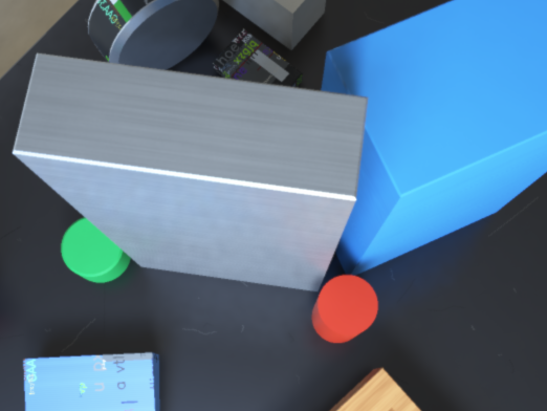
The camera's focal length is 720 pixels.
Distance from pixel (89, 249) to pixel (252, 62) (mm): 170
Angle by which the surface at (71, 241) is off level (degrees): 0
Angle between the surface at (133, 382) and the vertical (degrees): 76
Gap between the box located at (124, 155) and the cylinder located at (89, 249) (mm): 8
